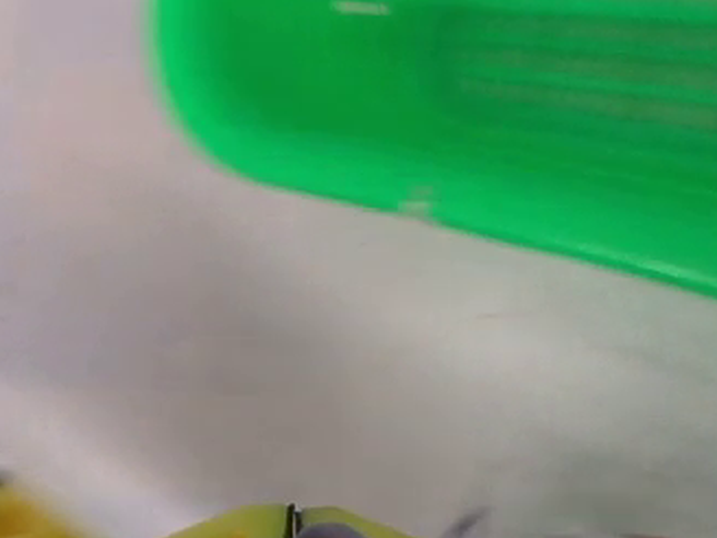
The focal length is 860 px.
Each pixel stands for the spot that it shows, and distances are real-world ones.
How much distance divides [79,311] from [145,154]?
0.08 m

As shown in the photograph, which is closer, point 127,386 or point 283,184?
point 283,184

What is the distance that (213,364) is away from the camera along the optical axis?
350 millimetres

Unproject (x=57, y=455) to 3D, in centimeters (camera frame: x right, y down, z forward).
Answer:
(-14.2, 8.8, 39.6)

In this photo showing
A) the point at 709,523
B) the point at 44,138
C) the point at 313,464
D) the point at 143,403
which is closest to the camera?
the point at 709,523

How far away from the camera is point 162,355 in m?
0.37

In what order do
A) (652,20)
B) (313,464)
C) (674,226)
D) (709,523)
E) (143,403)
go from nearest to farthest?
(674,226) < (709,523) < (652,20) < (313,464) < (143,403)

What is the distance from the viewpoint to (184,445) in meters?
0.35

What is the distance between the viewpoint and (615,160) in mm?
267

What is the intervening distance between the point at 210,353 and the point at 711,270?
0.756 ft

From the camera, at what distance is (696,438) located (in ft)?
0.82

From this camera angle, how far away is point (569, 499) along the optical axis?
267 mm

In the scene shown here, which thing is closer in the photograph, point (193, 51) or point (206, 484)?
point (193, 51)

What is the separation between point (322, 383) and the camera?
32.0cm

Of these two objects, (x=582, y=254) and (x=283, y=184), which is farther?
(x=283, y=184)

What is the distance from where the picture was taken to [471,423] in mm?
287

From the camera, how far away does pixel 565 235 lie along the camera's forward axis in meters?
0.18

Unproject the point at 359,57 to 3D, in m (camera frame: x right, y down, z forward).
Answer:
(0.000, -0.073, 0.295)

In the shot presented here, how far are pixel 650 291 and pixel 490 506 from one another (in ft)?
0.28

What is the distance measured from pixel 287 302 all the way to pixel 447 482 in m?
0.09

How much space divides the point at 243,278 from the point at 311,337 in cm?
4.2

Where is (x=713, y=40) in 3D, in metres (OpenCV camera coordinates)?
(0.103, -0.067, 0.256)
